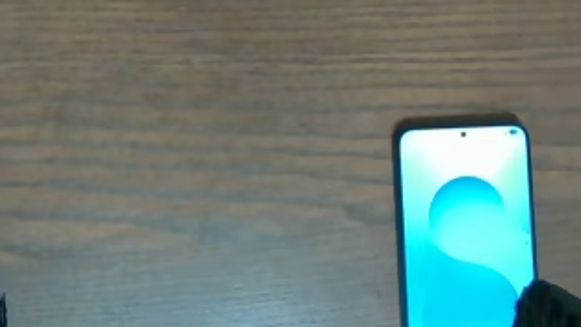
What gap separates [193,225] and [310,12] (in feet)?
0.429

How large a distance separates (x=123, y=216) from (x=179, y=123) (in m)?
0.056

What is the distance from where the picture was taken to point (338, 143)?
33.0 centimetres

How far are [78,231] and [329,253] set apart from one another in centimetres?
13.2

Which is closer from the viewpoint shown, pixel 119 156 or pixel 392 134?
pixel 119 156

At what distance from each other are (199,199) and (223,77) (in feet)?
0.217

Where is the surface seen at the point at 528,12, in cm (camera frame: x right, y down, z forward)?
(13.6, -8.7, 34.6)

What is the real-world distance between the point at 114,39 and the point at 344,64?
4.89 inches

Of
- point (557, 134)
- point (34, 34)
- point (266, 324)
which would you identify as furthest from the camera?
point (557, 134)

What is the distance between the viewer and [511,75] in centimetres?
34.5

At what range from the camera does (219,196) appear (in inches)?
12.63

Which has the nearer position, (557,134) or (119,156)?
(119,156)

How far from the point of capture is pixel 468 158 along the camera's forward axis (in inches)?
13.09

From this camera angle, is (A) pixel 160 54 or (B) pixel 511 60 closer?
(A) pixel 160 54

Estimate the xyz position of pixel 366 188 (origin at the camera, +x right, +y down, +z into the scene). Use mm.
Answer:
(41, 13, 333)

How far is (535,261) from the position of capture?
1.117 ft

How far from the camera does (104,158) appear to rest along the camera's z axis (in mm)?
311

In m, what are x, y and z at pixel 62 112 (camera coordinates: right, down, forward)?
(-0.119, -0.026, 0.306)

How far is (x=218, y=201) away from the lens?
32.1cm

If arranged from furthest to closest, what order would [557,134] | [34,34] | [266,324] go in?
[557,134]
[266,324]
[34,34]

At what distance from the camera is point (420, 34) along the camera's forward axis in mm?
336

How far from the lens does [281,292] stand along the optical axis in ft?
1.075

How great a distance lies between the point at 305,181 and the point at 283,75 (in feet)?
0.191
